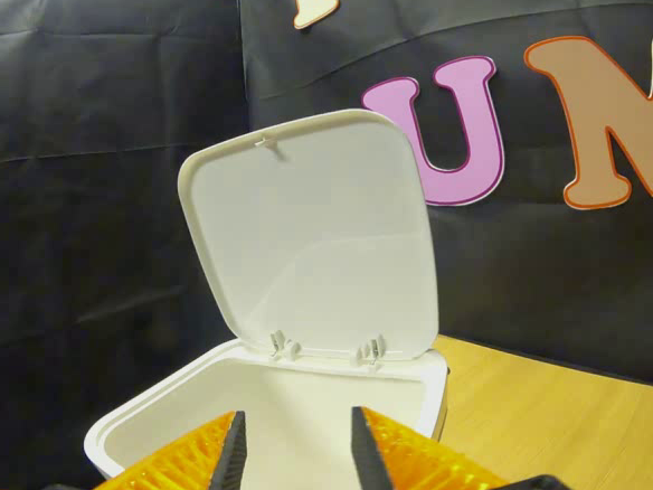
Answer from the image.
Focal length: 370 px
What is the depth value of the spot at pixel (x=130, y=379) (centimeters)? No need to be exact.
87 cm
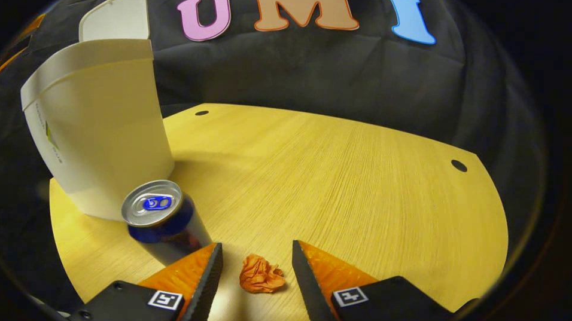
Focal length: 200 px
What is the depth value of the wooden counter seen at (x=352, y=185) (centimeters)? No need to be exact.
30 cm
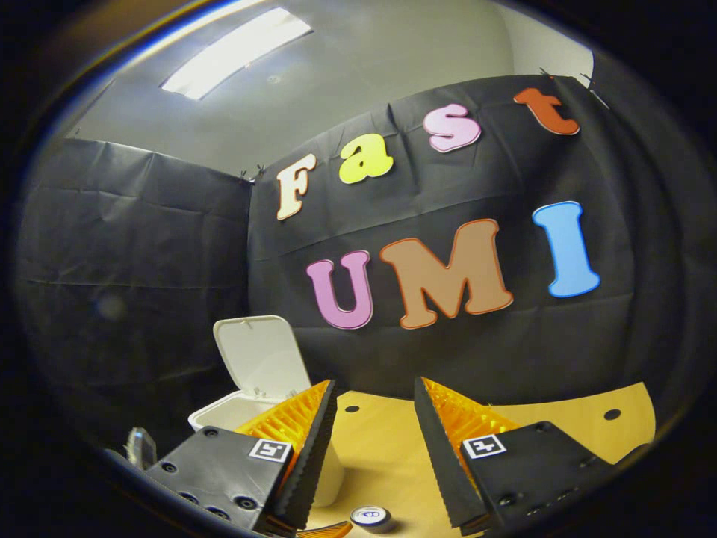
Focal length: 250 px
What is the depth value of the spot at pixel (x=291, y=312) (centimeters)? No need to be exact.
101 cm
